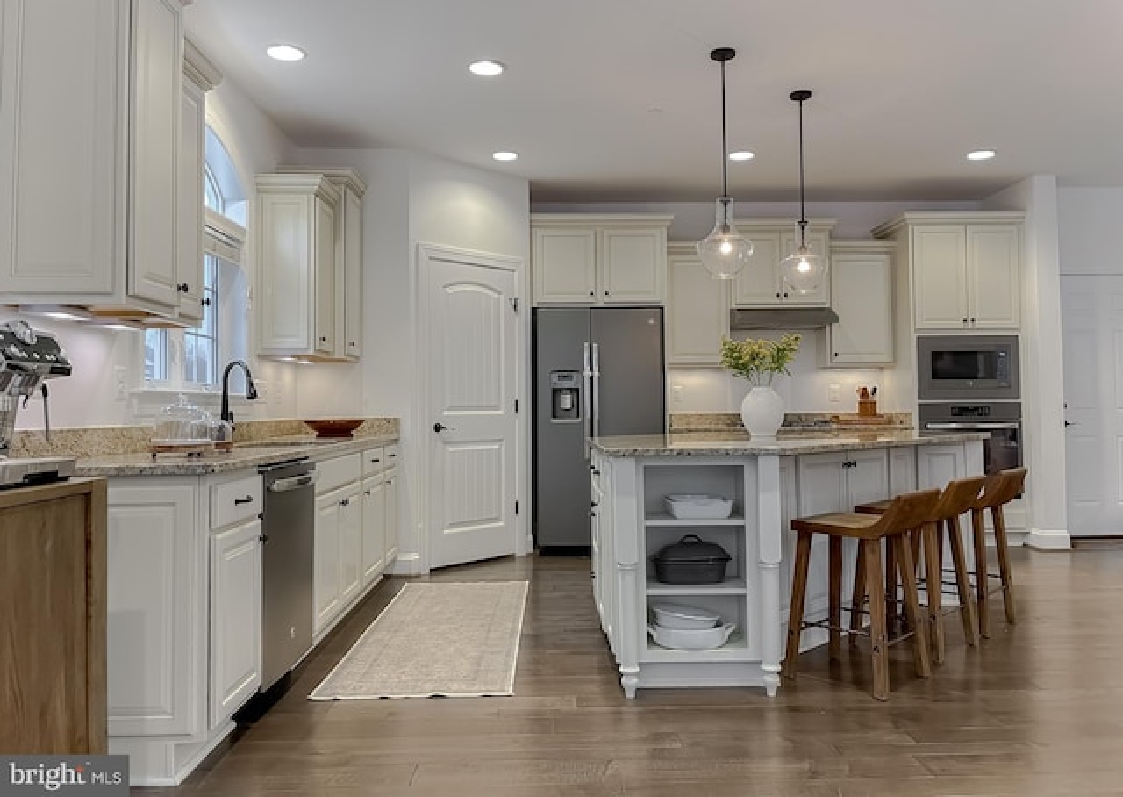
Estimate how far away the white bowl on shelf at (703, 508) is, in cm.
289.6
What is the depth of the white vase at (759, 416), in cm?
333.0
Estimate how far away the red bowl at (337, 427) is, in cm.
420.7
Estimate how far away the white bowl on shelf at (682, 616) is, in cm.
290.0
